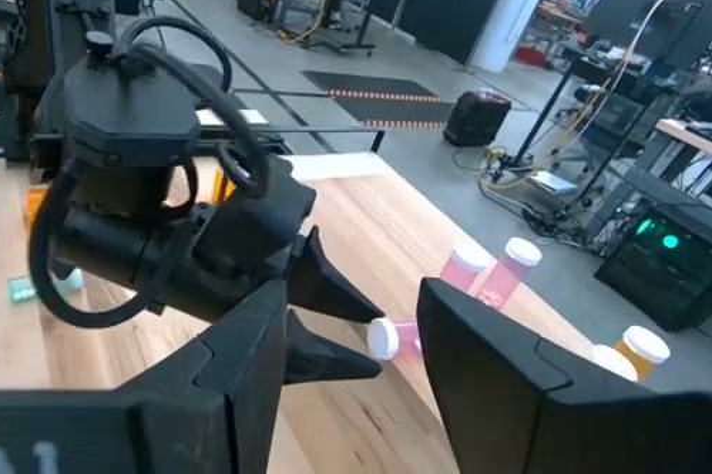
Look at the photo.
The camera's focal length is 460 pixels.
- If the camera pans right, will the white cap located at (647,345) drift toward the middle of the frame?
a: yes
b: no
- a
- If every pixel's x is replaced by the image width minus x, which side of the pink bottle located at (520,258) does the white cap located at (647,345) land on, left or right?
a: left
b: right
- a
